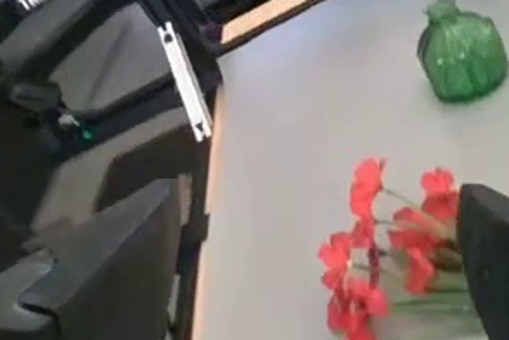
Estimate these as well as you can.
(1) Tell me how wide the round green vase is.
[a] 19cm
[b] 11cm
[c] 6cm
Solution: c
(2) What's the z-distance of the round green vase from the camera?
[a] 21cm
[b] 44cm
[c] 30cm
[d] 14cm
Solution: b
